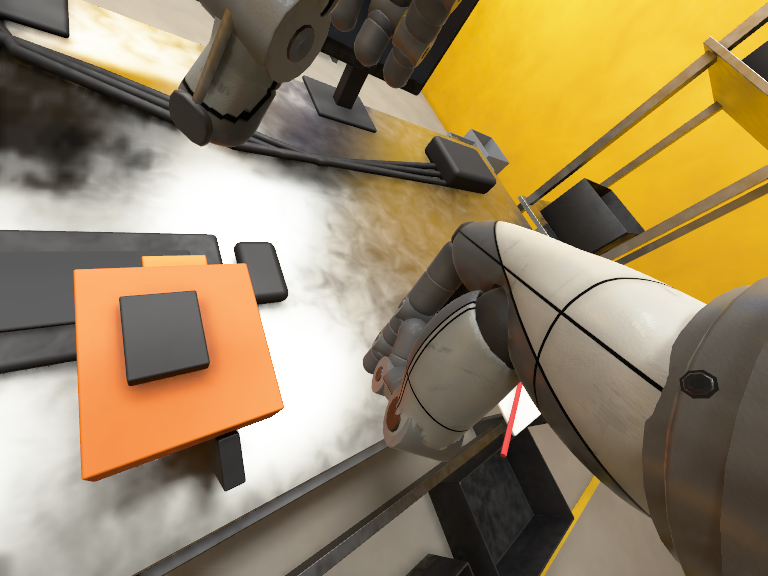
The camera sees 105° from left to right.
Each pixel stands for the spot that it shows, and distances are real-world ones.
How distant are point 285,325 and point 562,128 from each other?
3315mm

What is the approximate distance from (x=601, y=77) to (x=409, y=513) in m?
3.484

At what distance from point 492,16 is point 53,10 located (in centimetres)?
398.4

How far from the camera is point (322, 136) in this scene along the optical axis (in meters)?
0.841

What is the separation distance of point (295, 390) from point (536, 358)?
0.453m

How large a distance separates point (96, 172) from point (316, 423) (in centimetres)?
51.9

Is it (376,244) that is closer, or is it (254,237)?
(254,237)

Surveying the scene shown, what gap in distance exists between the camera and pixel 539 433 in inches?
74.19

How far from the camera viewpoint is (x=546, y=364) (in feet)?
0.204

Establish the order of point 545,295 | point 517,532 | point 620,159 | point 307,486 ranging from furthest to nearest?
point 620,159 → point 517,532 → point 307,486 → point 545,295

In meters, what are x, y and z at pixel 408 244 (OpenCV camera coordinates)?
(0.067, -0.118, 0.805)

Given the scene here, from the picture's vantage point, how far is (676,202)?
7.367 feet

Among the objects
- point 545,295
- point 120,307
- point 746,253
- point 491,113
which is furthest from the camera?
point 491,113

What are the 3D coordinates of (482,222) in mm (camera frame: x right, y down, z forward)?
(41, -27, 122)

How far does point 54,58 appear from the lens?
0.500 metres

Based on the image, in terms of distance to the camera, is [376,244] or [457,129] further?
[457,129]

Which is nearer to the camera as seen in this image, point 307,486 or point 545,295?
point 545,295

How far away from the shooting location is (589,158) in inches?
47.92

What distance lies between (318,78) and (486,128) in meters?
1.881

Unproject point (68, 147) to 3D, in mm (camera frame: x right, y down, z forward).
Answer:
(-488, -217, 458)

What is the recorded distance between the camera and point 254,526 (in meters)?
0.947

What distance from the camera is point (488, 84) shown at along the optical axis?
328.6 cm

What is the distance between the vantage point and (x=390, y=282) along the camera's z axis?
693 millimetres
